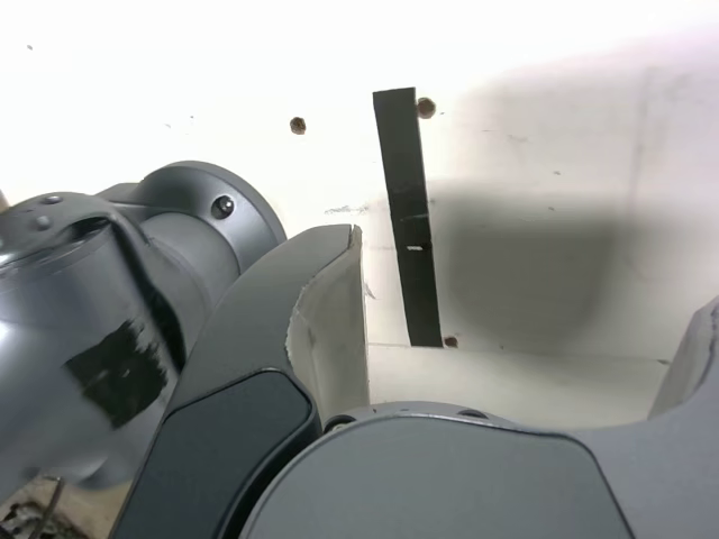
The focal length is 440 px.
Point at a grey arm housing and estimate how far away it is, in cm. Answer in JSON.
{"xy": [66, 326], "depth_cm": 15.5}
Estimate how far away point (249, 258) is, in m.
0.247
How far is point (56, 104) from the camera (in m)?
0.253
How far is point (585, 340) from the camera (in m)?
0.237
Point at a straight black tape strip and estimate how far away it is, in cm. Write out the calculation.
Pixel: (406, 215)
Edges: (391, 221), (428, 217)
Apparent size = sqrt((428 - 391)^2 + (221 - 217)^2) = 37 px
True size ≈ 1.9 cm
Distance from the camera = focal length * true size / apparent size = 440 * 1.9 / 37 = 22.6 cm
